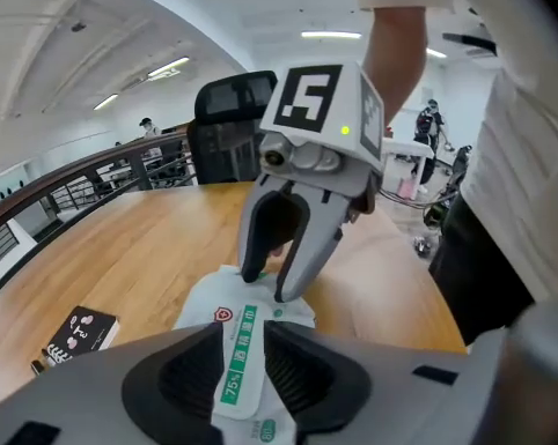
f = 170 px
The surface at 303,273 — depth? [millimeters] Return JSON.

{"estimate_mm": 132}

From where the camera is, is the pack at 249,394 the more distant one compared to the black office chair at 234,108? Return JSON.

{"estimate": false}

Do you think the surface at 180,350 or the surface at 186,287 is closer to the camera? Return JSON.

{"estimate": "surface at 180,350"}

